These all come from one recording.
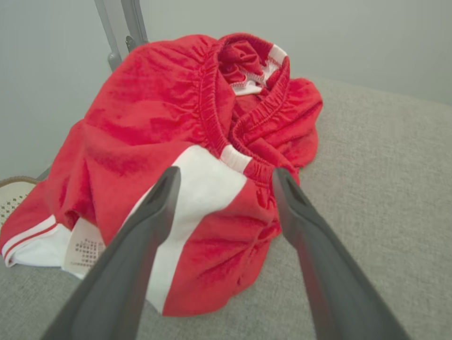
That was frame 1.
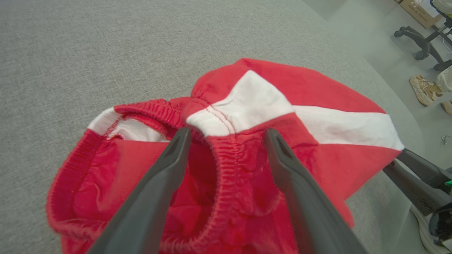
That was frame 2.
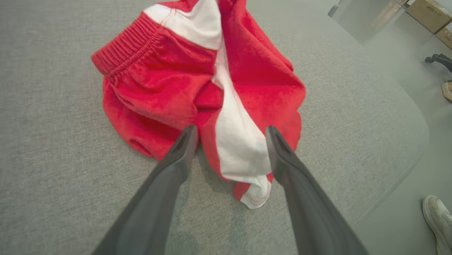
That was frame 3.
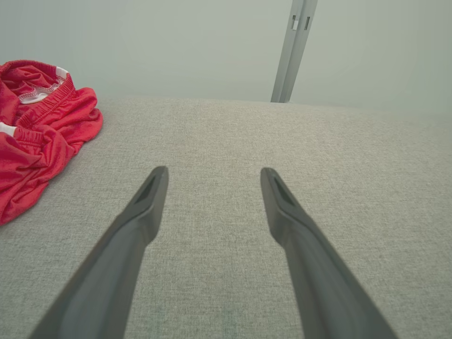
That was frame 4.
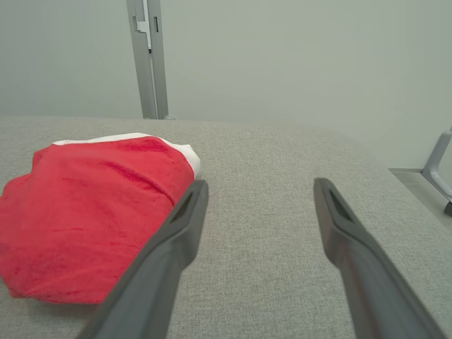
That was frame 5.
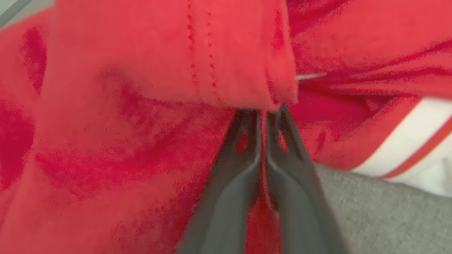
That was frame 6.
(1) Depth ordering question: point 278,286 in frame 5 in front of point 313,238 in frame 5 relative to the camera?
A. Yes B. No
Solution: A.
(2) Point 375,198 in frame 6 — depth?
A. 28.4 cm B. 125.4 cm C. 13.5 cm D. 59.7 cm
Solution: C.
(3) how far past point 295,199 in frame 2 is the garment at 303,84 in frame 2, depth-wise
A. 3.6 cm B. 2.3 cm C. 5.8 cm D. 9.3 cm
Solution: D.
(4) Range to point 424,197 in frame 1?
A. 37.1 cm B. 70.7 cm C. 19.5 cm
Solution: C.
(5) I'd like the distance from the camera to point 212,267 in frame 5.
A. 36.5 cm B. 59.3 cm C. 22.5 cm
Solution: C.
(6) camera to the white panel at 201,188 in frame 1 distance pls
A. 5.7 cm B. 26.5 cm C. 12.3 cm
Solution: C.
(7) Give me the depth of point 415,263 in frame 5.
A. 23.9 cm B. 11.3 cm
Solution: A.
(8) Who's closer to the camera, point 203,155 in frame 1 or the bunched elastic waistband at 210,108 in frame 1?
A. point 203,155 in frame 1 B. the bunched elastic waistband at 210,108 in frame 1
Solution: A.
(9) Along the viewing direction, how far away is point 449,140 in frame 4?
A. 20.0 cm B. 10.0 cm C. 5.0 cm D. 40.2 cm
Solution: D.
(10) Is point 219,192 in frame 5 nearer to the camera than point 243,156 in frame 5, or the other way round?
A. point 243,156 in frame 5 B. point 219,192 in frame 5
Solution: B.
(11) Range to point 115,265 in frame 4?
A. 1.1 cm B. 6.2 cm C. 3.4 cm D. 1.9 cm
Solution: B.
